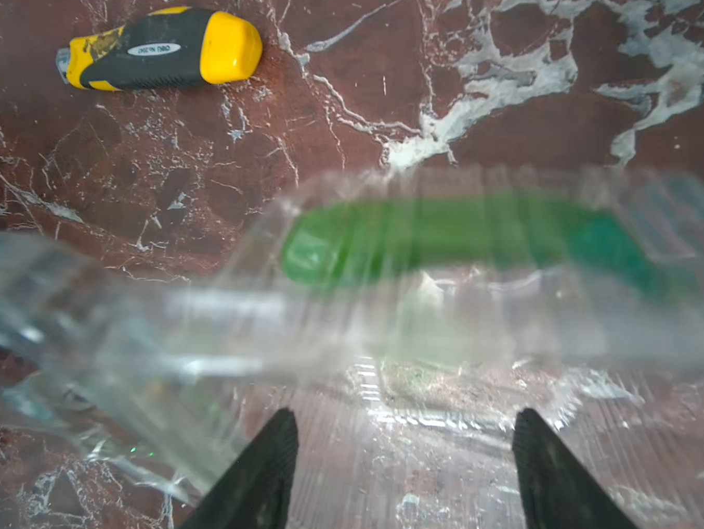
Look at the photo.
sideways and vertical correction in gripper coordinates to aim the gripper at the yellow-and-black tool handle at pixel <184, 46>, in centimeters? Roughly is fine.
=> 11 to the left, then 8 up
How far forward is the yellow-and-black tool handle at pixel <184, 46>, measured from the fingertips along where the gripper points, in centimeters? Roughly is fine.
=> 14
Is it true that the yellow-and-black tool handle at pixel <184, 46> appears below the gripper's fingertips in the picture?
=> no
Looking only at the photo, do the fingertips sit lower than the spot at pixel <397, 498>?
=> no
